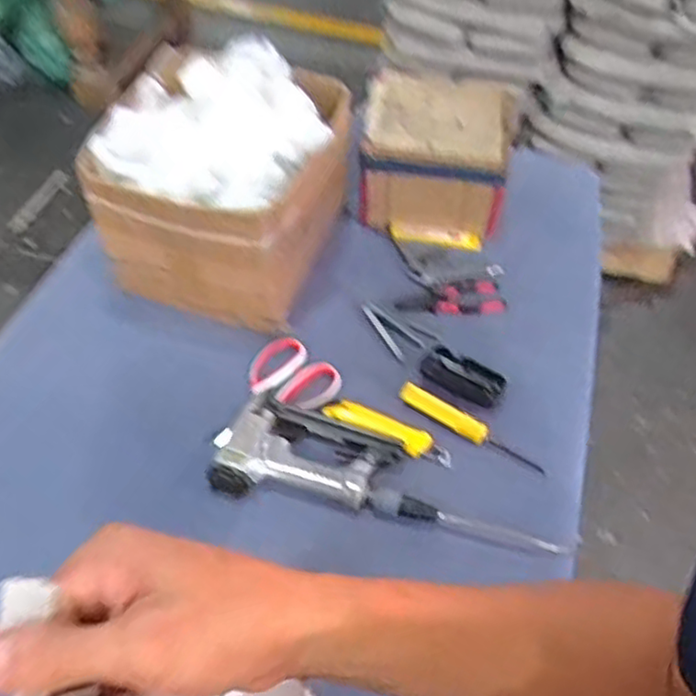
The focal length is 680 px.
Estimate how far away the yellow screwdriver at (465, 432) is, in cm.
85.0
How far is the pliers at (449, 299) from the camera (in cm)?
98.0
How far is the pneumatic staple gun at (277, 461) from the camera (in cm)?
78.7
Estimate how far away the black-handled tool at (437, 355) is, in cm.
91.4
